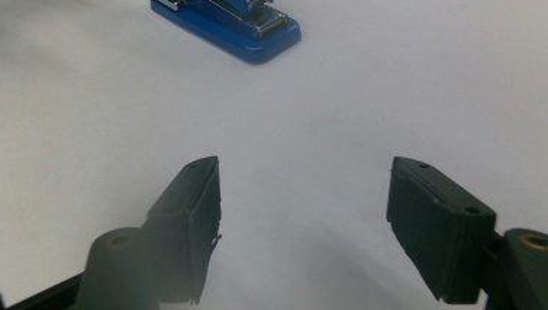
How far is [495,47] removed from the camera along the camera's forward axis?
0.214 meters

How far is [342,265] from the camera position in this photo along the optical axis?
0.128 metres

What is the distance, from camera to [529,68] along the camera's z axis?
19.8 centimetres

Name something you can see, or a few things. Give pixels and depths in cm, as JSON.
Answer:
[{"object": "stapler", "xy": [231, 10], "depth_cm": 21.5}]

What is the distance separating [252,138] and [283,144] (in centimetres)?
1.7

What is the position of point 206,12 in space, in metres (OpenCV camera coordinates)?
(-0.049, -0.104, 0.231)

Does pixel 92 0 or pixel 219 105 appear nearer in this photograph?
pixel 219 105

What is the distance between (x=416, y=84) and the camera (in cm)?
19.4

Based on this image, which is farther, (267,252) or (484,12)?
(484,12)

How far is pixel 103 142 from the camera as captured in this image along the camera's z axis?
6.90 inches

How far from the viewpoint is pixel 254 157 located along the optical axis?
16.5 cm

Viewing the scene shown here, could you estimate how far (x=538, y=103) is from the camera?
0.179 meters

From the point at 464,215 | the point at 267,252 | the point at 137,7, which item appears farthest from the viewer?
the point at 137,7

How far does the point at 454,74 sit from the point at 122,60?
0.223 metres

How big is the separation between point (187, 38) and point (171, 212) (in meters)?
0.199

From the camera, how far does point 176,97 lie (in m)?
0.196

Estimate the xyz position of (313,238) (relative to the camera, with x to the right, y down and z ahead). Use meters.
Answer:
(0.017, 0.036, 0.136)

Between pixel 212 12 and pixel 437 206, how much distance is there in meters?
0.209
